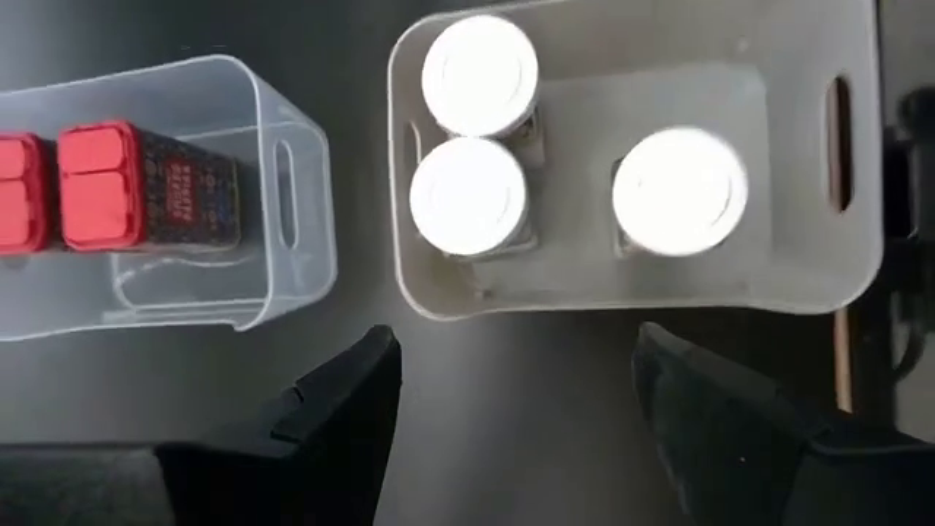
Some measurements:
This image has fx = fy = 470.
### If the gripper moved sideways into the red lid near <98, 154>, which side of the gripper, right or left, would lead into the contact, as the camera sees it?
left

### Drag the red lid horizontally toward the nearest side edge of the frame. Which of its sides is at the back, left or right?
right

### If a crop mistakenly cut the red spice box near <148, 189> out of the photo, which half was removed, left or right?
left

